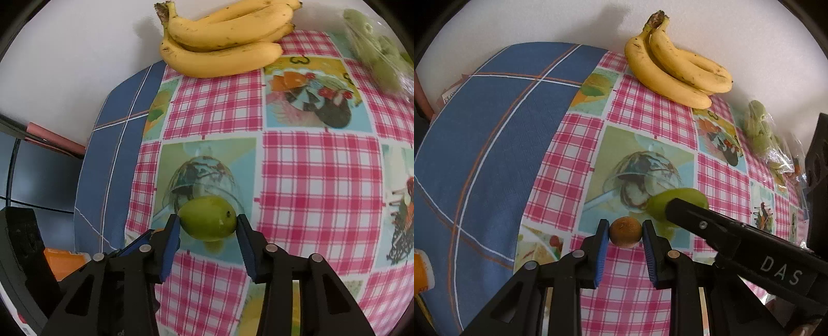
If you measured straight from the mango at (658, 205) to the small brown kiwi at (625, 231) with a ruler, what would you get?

Roughly 3.8 cm in a straight line.

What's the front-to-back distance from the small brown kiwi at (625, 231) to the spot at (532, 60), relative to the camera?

About 7.9 cm.

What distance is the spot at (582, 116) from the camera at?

16.7 cm or so.

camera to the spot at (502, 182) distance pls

Close to 12.3 cm.

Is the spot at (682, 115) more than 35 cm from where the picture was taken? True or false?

False.

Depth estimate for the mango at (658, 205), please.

About 13.0 cm from the camera.

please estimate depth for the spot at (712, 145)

About 20.7 cm from the camera.

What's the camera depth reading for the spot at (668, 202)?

Roughly 12.1 cm.

